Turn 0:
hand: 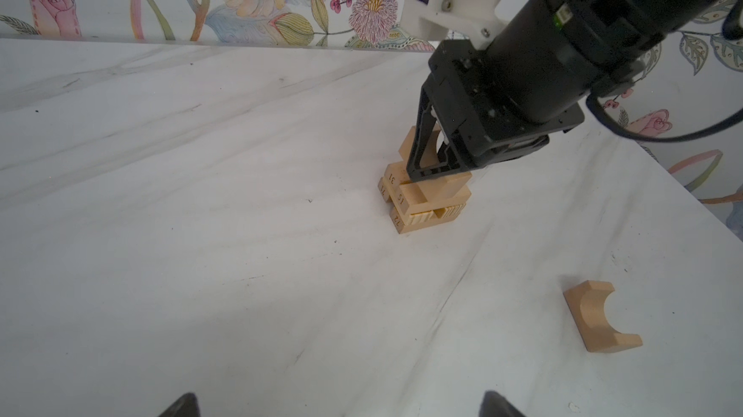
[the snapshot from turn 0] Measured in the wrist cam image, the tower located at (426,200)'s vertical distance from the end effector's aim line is 3 mm up.
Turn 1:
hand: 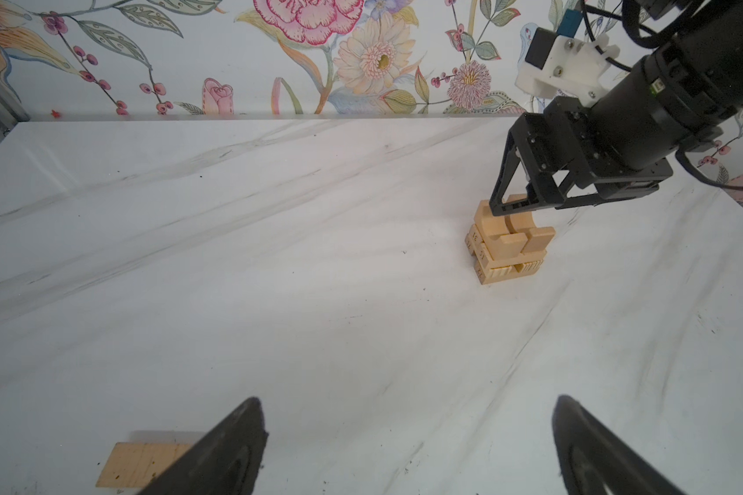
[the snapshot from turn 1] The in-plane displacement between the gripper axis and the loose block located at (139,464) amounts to 191 mm to the left and 137 mm down.
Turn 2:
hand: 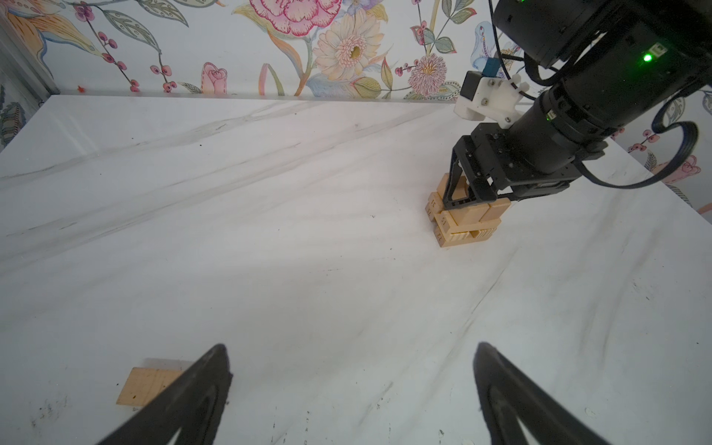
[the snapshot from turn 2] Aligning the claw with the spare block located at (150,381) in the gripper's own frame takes 167 mm to the left and 122 mm down.
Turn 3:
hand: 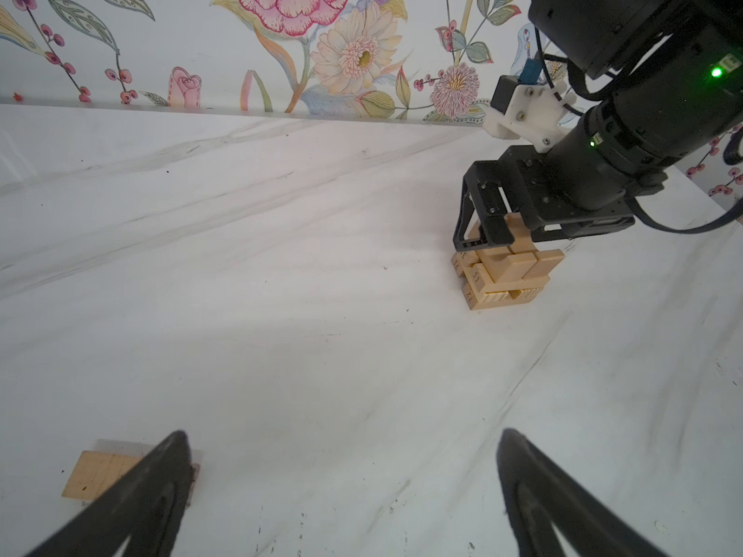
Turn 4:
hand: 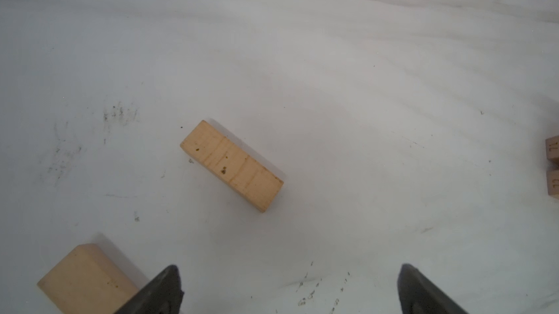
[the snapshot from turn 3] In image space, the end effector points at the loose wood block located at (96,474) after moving down.
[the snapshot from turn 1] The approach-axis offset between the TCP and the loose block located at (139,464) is 63 mm.
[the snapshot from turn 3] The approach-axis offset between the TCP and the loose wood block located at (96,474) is 67 mm.
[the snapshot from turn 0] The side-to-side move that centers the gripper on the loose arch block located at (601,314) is 263 mm to the right.
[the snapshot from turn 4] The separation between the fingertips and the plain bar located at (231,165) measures 89 mm.
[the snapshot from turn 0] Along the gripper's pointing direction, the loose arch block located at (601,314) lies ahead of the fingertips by 163 mm.
